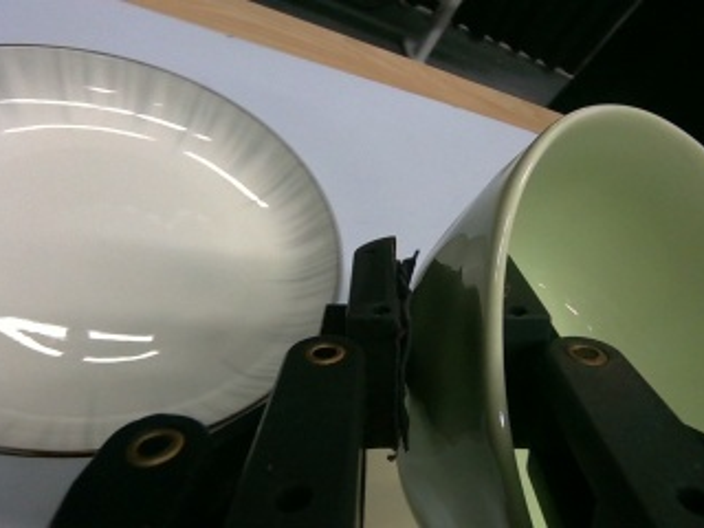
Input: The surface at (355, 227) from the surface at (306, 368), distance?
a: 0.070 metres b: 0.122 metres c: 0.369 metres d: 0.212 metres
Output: d
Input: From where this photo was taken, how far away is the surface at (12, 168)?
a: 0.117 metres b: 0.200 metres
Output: b
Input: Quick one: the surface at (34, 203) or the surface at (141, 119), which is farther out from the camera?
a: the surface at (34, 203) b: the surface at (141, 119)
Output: b
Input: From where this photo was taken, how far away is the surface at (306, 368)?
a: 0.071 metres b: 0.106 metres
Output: a
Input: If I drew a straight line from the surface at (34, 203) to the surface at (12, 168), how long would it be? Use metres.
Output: 0.018 metres
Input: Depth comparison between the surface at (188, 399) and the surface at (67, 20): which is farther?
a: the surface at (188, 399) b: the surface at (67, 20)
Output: b
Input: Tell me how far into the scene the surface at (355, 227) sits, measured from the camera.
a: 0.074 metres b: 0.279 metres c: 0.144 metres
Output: b
